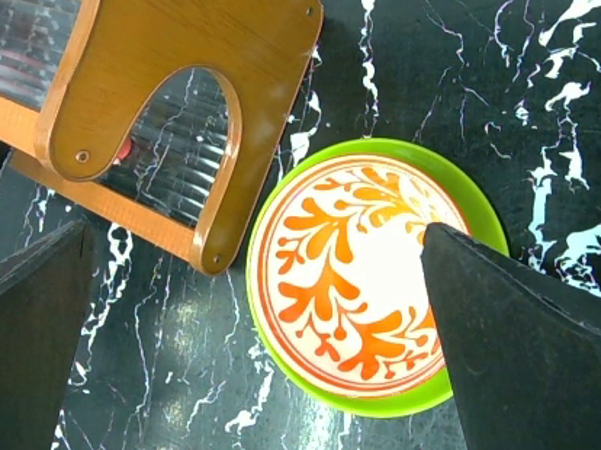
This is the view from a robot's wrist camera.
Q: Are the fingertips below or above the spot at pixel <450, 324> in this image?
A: above
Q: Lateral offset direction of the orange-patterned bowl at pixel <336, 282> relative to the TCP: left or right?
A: right
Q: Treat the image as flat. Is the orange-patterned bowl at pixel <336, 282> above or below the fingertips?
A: below
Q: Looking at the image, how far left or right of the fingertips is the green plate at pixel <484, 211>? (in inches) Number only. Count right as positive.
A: 4.5
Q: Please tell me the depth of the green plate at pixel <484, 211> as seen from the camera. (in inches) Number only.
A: 11.4
